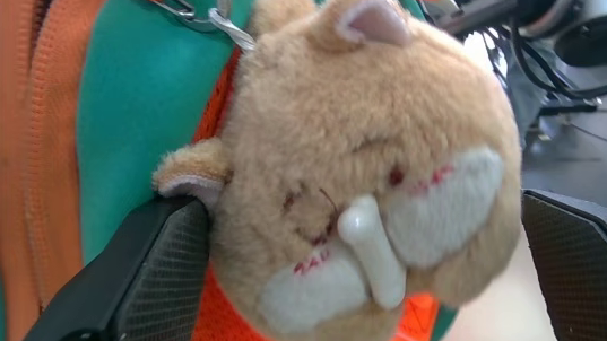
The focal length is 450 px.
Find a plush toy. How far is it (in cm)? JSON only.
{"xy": [357, 181], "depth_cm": 8.5}
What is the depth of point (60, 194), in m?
0.088
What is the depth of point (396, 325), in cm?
10.3
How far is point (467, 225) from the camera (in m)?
0.088
